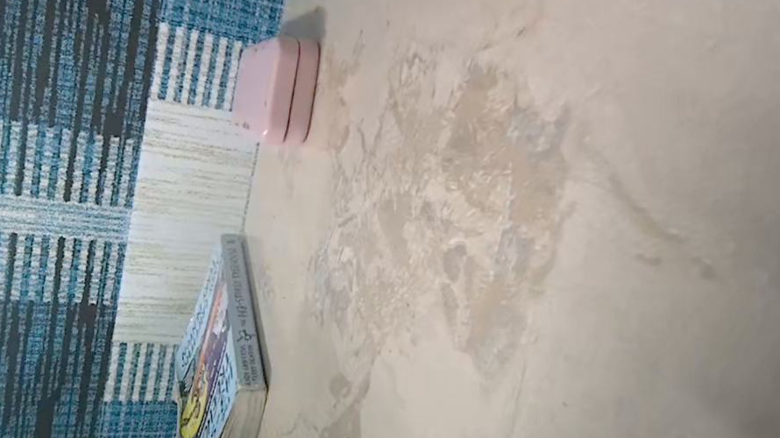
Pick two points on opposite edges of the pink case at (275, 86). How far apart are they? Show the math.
True size ~ 6.5 cm
Endpoints: (267, 143), (283, 36)
Size in pixels = sqrt((283 - 267)**2 + (143 - 36)**2) = 108 px
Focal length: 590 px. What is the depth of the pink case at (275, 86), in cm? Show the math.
Depth = focal length * true size / size in pixels = 590 * 6.5 / 108 = 35.5 cm
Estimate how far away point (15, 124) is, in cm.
54.2
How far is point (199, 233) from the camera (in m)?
0.634
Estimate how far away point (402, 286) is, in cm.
23.6
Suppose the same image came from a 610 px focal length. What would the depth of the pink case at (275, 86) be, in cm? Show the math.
Depth = focal length * true size / size in pixels = 610 * 6.5 / 108 = 36.7 cm
